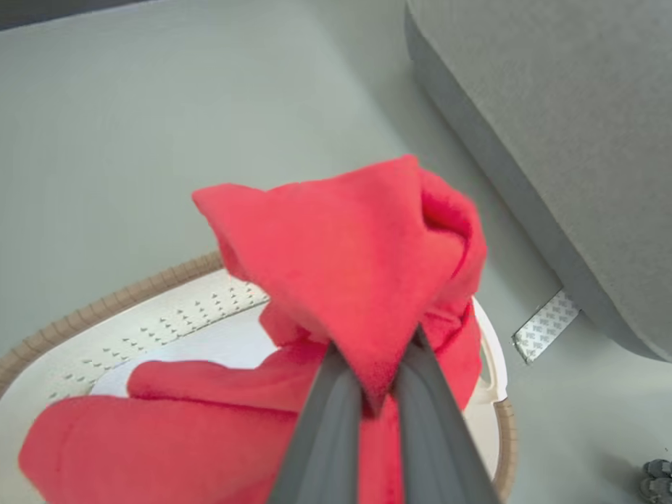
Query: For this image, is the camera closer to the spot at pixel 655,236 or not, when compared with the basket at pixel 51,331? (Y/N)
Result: N
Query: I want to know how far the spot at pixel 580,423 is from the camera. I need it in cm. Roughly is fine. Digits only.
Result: 39
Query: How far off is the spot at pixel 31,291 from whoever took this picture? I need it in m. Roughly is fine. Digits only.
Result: 0.33
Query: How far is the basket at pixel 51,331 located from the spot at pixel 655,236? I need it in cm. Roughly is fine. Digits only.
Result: 45
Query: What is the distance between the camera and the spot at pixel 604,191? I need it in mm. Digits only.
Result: 303
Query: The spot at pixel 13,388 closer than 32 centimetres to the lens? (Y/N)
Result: Y
